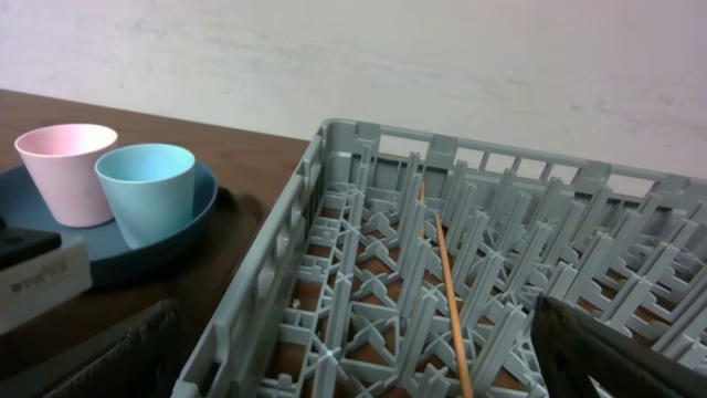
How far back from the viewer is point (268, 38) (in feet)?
1.79

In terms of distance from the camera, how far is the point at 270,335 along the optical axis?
0.817ft

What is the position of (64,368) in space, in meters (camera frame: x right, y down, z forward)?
(-0.049, 0.029, 0.060)

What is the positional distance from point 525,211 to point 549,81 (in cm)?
22.9

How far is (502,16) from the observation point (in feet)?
1.62

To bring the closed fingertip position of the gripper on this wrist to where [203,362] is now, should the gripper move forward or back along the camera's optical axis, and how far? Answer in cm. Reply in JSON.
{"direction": "forward", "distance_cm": 6.3}

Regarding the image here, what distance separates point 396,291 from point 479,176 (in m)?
0.20

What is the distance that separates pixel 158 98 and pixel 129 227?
39.4 cm

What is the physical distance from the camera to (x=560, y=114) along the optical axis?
0.54m

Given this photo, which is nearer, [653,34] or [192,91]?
[653,34]

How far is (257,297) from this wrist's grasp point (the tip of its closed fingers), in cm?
13.6

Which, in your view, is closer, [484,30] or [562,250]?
[562,250]

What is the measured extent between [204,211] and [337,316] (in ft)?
0.53

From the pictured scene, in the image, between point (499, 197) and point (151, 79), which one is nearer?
point (499, 197)

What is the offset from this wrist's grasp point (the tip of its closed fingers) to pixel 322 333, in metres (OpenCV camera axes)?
(-0.021, 0.070, 0.181)

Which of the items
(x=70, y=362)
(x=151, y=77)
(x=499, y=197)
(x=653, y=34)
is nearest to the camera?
(x=70, y=362)

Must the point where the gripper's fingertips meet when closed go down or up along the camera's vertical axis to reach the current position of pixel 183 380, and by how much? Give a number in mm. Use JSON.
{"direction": "down", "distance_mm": 39}

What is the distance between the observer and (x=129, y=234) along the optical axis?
0.32 m

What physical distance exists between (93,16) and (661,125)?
0.89 meters

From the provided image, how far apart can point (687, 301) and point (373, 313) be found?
0.29 m

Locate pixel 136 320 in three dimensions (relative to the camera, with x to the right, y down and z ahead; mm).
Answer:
(-47, 27, 79)

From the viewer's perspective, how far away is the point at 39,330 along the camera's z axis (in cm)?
25.6

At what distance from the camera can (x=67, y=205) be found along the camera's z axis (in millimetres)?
324

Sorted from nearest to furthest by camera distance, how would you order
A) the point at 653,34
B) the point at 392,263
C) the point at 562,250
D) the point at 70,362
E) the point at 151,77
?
the point at 70,362 < the point at 392,263 < the point at 562,250 < the point at 653,34 < the point at 151,77

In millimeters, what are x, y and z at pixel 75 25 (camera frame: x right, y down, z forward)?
(-445, -278, 576)

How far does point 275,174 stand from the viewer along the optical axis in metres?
0.51

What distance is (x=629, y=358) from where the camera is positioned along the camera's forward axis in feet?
0.21
